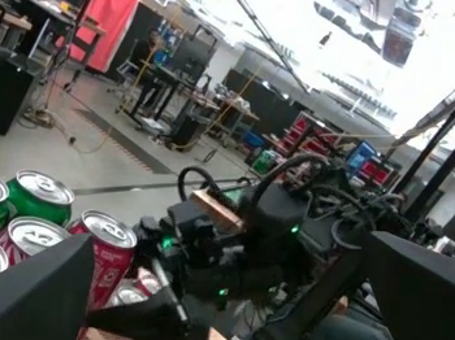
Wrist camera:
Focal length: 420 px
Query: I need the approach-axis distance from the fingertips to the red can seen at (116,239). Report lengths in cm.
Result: 22.6 cm along the approach axis.
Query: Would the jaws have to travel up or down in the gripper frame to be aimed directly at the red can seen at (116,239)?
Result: Move the gripper down.
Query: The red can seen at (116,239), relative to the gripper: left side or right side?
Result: Looks like left.
